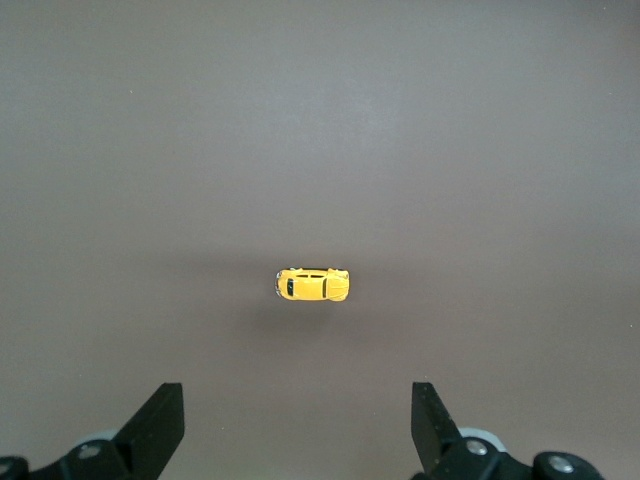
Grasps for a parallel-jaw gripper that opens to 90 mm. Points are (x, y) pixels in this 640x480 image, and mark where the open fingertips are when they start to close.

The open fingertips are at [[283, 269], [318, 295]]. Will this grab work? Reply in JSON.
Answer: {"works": false, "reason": "finger_hits_object"}

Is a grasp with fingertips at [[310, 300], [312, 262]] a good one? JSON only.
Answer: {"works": true}

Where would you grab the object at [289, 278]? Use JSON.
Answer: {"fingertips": [[310, 256], [311, 306]]}

